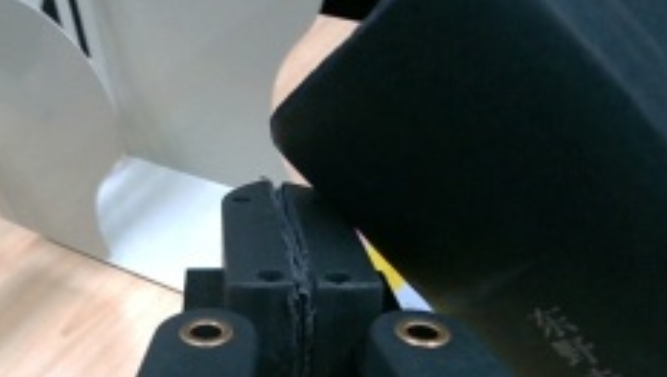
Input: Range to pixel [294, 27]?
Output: Approx. 0.294 m
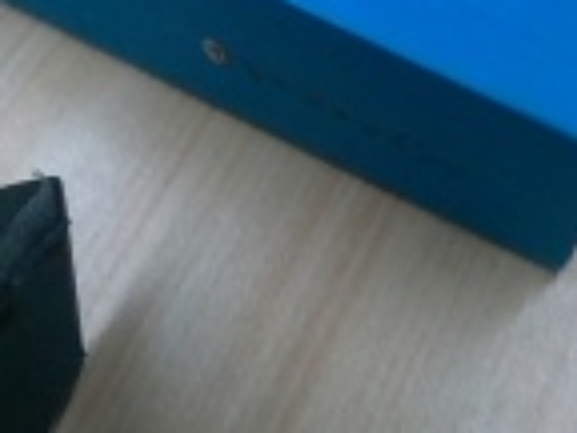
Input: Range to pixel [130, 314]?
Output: Approx. 0.106 m
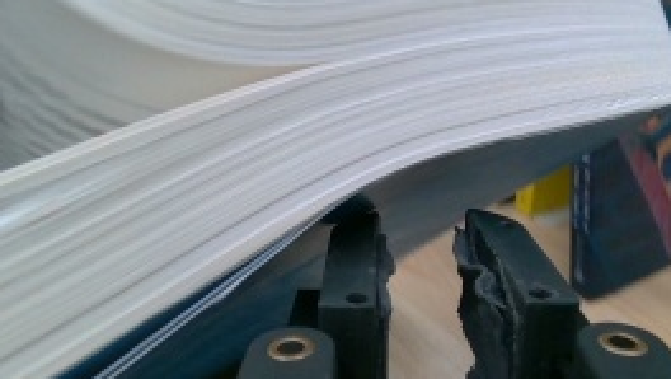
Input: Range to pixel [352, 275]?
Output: Approx. 0.081 m
